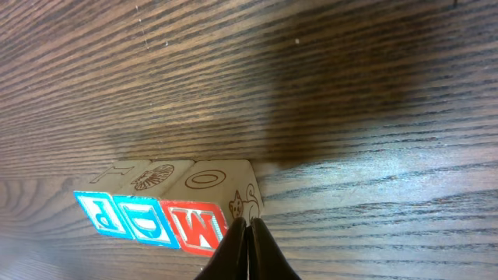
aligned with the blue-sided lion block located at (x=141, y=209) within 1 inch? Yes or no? No.
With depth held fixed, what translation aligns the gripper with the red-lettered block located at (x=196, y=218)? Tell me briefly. Adjust 0.8 inches to the left and 0.0 inches up.
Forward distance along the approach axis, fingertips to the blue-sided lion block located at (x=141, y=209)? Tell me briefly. It's 0.7 inches.
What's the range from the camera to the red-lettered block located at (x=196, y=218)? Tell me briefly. About 4.0 inches.
